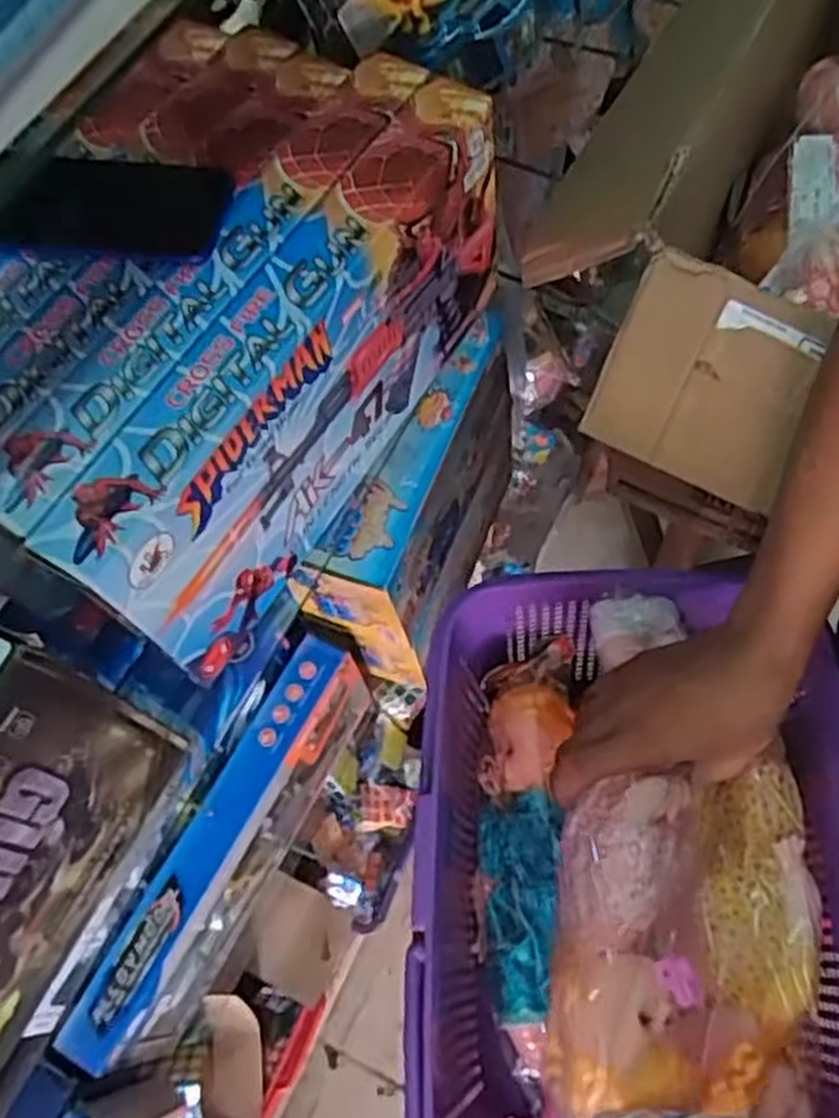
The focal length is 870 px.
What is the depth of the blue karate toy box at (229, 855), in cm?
77.2
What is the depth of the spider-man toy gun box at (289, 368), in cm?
59.6
